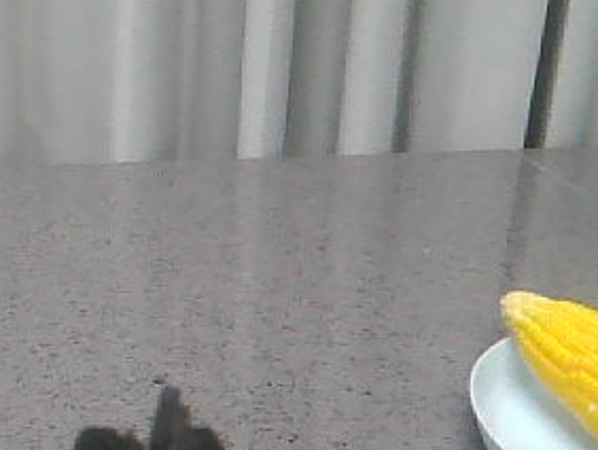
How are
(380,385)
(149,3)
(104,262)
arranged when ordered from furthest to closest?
1. (149,3)
2. (104,262)
3. (380,385)

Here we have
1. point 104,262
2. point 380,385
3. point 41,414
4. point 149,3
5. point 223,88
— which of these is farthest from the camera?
point 223,88

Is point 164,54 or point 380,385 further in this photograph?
point 164,54

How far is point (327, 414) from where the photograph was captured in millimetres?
470

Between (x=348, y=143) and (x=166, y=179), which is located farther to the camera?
(x=348, y=143)

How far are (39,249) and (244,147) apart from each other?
25.0 cm

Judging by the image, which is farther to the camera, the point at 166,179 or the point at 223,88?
the point at 223,88

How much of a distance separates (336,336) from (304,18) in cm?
35.1

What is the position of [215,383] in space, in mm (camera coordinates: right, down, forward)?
(-39, 74, 487)

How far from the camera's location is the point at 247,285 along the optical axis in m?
0.60

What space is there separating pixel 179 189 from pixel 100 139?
0.09m

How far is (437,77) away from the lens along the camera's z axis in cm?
88.6

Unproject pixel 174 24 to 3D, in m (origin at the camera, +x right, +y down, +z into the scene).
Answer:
(-0.094, -0.152, 0.787)

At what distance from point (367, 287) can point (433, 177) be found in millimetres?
226

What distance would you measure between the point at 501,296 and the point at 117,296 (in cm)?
21.7

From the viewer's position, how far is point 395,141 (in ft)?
2.90

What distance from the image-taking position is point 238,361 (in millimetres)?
509

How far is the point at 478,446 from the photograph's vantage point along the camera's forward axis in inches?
17.99

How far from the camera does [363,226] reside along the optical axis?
2.310 feet

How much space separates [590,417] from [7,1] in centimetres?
51.0

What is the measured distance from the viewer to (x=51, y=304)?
1.819 feet

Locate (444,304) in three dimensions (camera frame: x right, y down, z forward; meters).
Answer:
(0.079, 0.044, 0.593)

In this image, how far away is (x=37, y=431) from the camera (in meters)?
0.44
